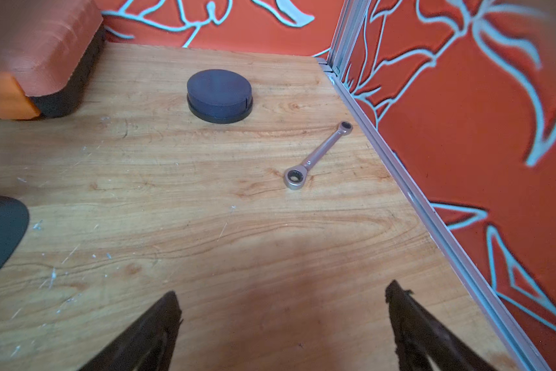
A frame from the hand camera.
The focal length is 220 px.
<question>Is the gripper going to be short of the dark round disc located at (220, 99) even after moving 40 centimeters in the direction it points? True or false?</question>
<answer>false</answer>
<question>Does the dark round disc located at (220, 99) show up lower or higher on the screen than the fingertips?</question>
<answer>higher</answer>
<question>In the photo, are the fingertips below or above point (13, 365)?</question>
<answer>above</answer>
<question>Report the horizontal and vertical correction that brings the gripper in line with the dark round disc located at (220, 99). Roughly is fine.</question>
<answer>left 8 centimeters; up 5 centimeters</answer>
